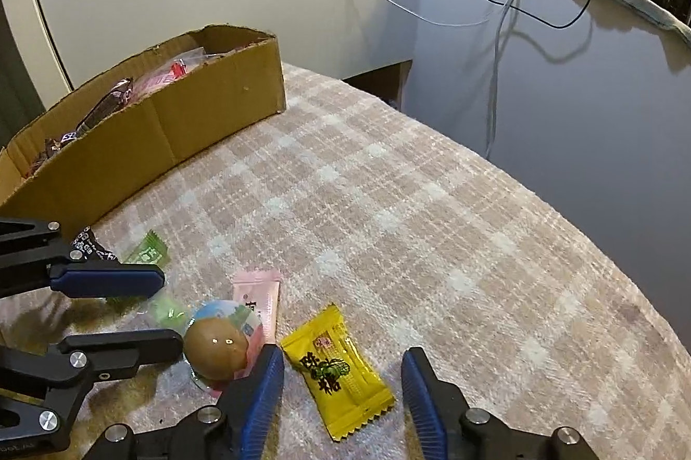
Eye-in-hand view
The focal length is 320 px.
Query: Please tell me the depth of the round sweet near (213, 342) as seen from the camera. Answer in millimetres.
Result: 114 mm.
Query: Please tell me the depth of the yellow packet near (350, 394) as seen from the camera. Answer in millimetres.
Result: 115 mm.
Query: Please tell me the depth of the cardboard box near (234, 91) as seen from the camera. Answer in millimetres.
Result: 191 mm.
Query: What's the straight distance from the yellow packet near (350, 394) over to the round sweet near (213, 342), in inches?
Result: roughly 2.2 in
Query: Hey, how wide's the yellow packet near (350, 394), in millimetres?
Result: I'd estimate 24 mm.
